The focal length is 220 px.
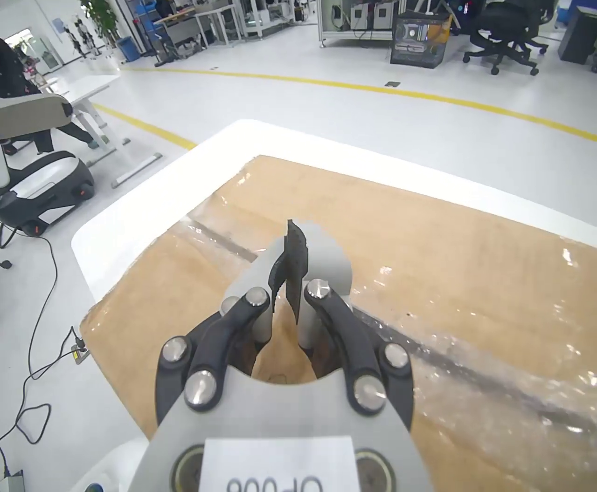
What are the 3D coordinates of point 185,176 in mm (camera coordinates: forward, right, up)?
(570, -265, 163)

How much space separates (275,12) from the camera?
4010mm

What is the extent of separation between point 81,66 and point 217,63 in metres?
3.459

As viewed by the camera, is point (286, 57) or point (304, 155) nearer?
point (304, 155)

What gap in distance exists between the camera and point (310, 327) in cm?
8.9

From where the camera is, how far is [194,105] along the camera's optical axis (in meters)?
2.460

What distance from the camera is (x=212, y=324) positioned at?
7.5cm

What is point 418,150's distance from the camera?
4.516 ft

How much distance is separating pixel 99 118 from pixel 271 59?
8.184 feet

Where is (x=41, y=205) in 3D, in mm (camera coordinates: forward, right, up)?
(1403, -1649, 234)

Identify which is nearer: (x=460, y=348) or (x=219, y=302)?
(x=460, y=348)

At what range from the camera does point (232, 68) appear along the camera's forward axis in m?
3.081

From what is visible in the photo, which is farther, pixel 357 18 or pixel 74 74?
pixel 74 74

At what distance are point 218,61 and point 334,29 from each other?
1854 millimetres

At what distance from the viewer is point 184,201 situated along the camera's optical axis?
508mm

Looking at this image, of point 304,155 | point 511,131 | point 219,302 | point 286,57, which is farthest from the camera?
point 286,57

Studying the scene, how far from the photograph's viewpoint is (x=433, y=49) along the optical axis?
198.4 centimetres

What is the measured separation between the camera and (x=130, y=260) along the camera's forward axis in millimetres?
433

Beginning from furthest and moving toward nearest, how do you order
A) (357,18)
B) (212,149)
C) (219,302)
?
(357,18) → (212,149) → (219,302)

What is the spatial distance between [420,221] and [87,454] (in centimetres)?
130.4

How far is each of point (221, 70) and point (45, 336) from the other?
359.8 centimetres

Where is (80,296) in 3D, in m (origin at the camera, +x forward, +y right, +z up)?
(1.173, -1.124, -0.302)

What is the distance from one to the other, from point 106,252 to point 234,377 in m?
0.539
